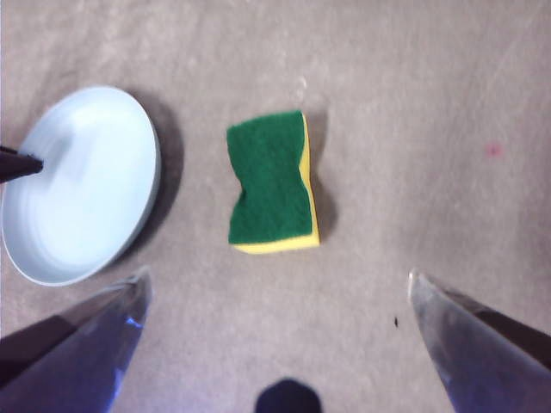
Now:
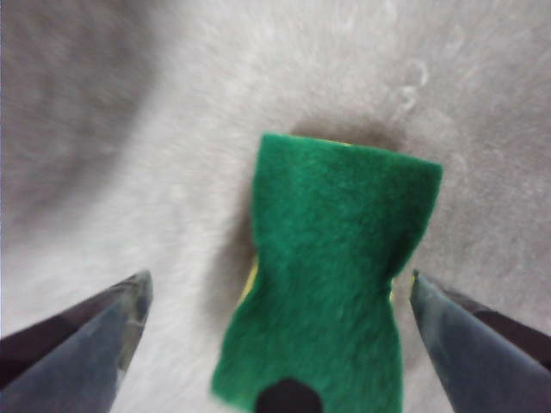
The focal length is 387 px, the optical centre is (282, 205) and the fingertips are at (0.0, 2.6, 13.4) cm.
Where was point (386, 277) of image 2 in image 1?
[293, 165]
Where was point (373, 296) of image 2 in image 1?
[291, 176]
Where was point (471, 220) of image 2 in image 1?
[344, 137]
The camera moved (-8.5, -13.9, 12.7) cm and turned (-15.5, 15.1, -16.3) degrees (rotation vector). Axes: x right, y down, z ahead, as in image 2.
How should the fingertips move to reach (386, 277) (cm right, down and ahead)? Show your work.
In image 1: (293, 165)
Lens distortion: small
Corrected for the turn = (293, 165) rotated by (15.5, -15.1, 16.3) degrees = (215, 42)
Parallax in y = 42 - 277 = -235 px
Pixels from centre = 42 - 205 = -163 px
Depth = (focal length · move down - pixels from centre · move ahead) / parallax = (387 · (-13.9) - (-163) · 12.7) / (-235) = (-5379.3 - (-2070.1)) / (-235) = -3309.2 / (-235) = 14.1 cm
Right of the camera = (x - centre x) · depth / focal length = (386 - 282) · 14.1 / 387 = 3.8 cm
Down from the camera = (y - centre y) · depth / focal length = (277 - 205) · 14.1 / 387 = 2.6 cm
Offset = (right, down, depth) - fingertips = (3.8, 2.6, 14.1) - (0.0, 2.6, 13.4) = (3.8, 0.0, 0.7) cm
If I closed now, would that point be between the fingertips? maybe
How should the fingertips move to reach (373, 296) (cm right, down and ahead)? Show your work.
In image 1: (291, 176)
Lens distortion: small
Corrected for the turn = (291, 176) rotated by (15.5, -15.1, 16.3) degrees = (210, 53)
Parallax in y = 53 - 296 = -243 px
Pixels from centre = 53 - 205 = -152 px
Depth = (focal length · move down - pixels from centre · move ahead) / parallax = (387 · (-13.9) - (-152) · 12.7) / (-243) = (-5379.3 - (-1930.4)) / (-243) = -3448.9 / (-243) = 14.2 cm
Right of the camera = (x - centre x) · depth / focal length = (373 - 282) · 14.2 / 387 = 3.3 cm
Down from the camera = (y - centre y) · depth / focal length = (296 - 205) · 14.2 / 387 = 3.3 cm
Offset = (right, down, depth) - fingertips = (3.3, 3.3, 14.2) - (0.0, 2.6, 13.4) = (3.3, 0.7, 0.8) cm
If I closed now, would that point be between the fingertips? maybe
